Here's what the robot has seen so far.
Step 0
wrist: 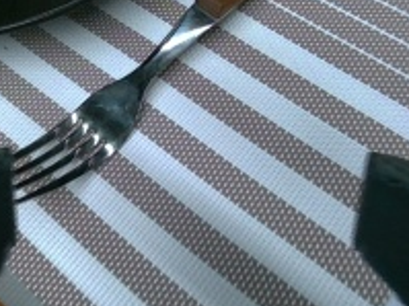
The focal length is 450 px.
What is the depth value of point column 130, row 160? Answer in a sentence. The distance from the camera to point column 130, row 160 is 16.6 cm.
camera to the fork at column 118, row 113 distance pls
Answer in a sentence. From the lens, the fork at column 118, row 113 is about 17.0 cm away.
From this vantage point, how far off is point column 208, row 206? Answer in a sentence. From where the picture was taken, point column 208, row 206 is about 16.1 cm away.
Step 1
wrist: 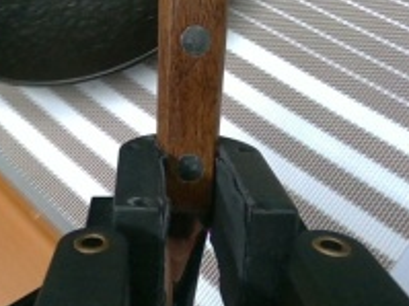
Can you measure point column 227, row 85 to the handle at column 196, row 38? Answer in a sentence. As the crow flies, point column 227, row 85 to the handle at column 196, row 38 is 16.5 cm.
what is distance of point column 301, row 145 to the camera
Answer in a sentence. The photo places point column 301, row 145 at a depth of 22.6 cm.
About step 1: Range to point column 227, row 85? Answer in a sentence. The distance from the camera to point column 227, row 85 is 24.2 cm.
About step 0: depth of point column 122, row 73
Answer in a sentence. Looking through the camera, point column 122, row 73 is about 18.0 cm away.
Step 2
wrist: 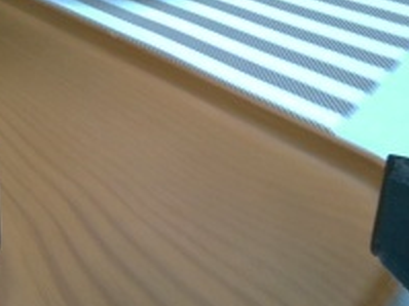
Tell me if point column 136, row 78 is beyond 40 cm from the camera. No.
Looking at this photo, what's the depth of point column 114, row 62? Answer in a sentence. The distance from the camera to point column 114, row 62 is 26.1 cm.
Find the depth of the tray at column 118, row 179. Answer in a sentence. Judging by eye, the tray at column 118, row 179 is 20.0 cm from the camera.
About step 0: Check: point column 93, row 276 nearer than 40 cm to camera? Yes.
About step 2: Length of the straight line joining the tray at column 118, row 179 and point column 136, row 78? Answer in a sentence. A string stretched from the tray at column 118, row 179 to point column 136, row 78 would measure 7.3 cm.
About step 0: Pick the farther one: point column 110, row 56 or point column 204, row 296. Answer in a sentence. Of point column 110, row 56 and point column 204, row 296, the one with the larger depth is point column 110, row 56.
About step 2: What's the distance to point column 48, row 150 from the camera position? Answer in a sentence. Point column 48, row 150 appears at a camera distance of 21.4 cm.
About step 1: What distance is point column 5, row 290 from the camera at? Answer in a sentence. The estimated depth of point column 5, row 290 from the camera is 20.6 cm.
